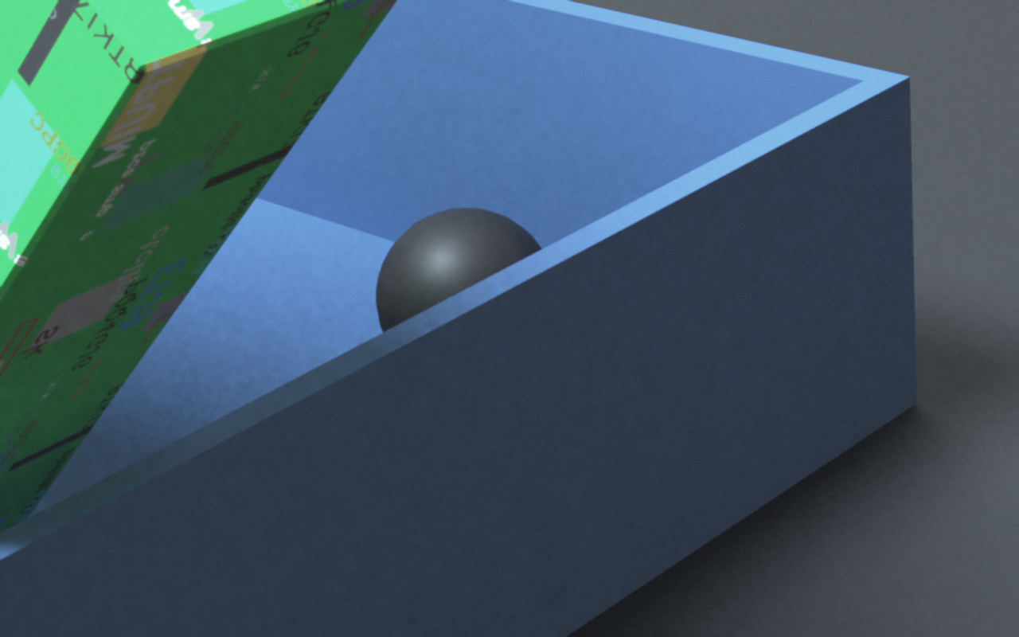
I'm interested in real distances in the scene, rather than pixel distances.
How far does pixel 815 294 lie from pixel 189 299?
0.18 metres

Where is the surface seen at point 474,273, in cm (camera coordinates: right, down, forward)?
(-0.8, -1.0, 56.6)

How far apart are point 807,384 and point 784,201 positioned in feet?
0.14

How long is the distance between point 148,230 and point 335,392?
6.9 centimetres

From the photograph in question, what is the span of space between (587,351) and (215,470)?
8.9 centimetres

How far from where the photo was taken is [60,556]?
15.84 inches

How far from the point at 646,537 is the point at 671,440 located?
19mm

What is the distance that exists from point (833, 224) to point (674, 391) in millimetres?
53

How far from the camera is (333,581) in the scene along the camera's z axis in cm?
44.9

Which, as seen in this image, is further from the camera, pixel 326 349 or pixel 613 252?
pixel 326 349

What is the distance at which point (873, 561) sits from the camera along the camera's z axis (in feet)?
1.69

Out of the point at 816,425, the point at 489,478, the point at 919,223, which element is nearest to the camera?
the point at 489,478

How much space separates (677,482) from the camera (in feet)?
1.69

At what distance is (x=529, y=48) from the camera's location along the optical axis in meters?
0.60

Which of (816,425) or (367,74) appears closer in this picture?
(816,425)

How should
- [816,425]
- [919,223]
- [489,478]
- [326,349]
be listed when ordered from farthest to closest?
[919,223]
[326,349]
[816,425]
[489,478]

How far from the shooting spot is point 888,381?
1.840 ft

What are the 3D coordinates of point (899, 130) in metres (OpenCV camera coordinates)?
(0.080, -0.038, 0.541)

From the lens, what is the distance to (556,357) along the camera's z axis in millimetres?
478

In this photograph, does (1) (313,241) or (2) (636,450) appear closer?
(2) (636,450)

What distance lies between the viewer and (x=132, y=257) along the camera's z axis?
0.38m

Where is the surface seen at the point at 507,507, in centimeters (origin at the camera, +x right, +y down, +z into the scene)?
(0.0, 3.4, 47.8)

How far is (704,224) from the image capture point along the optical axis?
50.0 centimetres
